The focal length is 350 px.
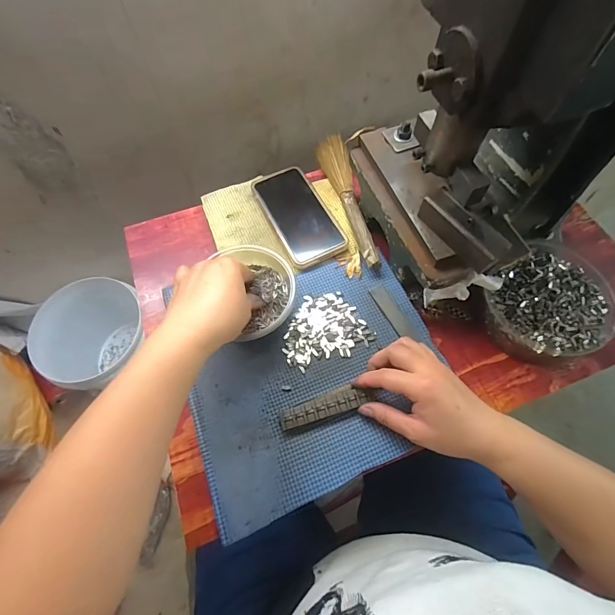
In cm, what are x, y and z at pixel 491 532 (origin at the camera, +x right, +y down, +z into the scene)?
(22.0, 26.9, 42.2)

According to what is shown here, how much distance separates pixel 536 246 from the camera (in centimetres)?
43.0

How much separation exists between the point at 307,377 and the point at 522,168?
1.061 ft

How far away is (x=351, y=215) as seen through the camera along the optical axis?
0.460 m

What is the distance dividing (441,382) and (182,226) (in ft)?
1.266

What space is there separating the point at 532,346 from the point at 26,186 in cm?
82.3

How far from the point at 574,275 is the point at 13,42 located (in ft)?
2.432

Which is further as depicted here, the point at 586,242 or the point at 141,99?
the point at 141,99

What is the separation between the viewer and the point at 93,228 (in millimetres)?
737

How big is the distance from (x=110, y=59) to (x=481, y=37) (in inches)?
19.05

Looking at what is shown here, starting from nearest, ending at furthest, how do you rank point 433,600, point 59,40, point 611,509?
point 433,600
point 611,509
point 59,40

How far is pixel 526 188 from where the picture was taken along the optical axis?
1.234 feet

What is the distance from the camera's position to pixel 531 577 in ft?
0.725

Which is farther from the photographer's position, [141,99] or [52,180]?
[52,180]

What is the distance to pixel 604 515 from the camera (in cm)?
30.0

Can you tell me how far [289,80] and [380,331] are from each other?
41.9cm

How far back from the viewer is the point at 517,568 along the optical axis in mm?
231

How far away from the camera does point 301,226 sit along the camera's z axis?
17.98 inches

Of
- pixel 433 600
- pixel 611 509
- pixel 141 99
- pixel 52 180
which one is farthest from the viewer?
pixel 52 180

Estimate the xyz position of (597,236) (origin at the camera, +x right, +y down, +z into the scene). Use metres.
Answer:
(0.387, -0.094, 0.467)

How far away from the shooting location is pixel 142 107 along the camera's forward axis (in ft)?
1.790

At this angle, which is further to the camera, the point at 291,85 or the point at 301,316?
the point at 291,85

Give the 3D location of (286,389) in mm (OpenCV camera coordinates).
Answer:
(-23, 88, 378)
